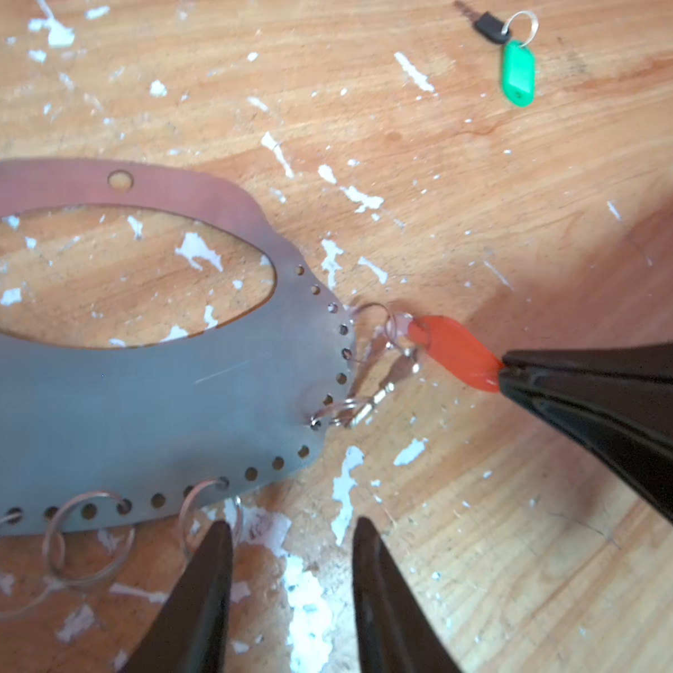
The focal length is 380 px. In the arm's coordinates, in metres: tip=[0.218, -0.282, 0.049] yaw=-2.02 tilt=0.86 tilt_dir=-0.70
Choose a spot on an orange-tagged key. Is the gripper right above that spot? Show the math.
Orange-tagged key: at (451, 344)
Going straight down, the gripper lands at: (260, 523)
Gap right in the picture: about 0.071 m
Gap up in the picture: about 0.058 m
Picture right, in the arm's axes = (cos(yaw), sin(yaw)) = (cos(-2.02), sin(-2.02)) = (-0.434, -0.901)
Picture up, in the arm's axes = (-sin(yaw), cos(yaw)) = (0.901, -0.434)
Move = gap right * picture right + gap up * picture up = 0.071 * (-0.434, -0.901) + 0.058 * (0.901, -0.434) = (0.021, -0.089) m
Target = tip + move = (0.218, -0.282) + (0.021, -0.089) = (0.239, -0.371) m
Length of the move = sqrt(0.021^2 + (-0.089)^2) = 0.091 m
Lined up (within 0.02 m)? 0.091 >= 0.02, so no
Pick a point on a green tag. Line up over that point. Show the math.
Green tag: at (518, 59)
Going straight down, the gripper lands at: (260, 523)
Gap right in the picture: about 0.153 m
Gap up in the picture: about 0.239 m
Picture right, in the arm's axes = (cos(yaw), sin(yaw)) = (cos(-2.02), sin(-2.02)) = (-0.434, -0.901)
Picture up, in the arm's axes = (-sin(yaw), cos(yaw)) = (0.901, -0.434)
Move = gap right * picture right + gap up * picture up = 0.153 * (-0.434, -0.901) + 0.239 * (0.901, -0.434) = (0.149, -0.242) m
Target = tip + move = (0.218, -0.282) + (0.149, -0.242) = (0.367, -0.524) m
Length of the move = sqrt(0.149^2 + (-0.242)^2) = 0.284 m
Lined up already (within 0.02 m)? 0.284 >= 0.02, so no
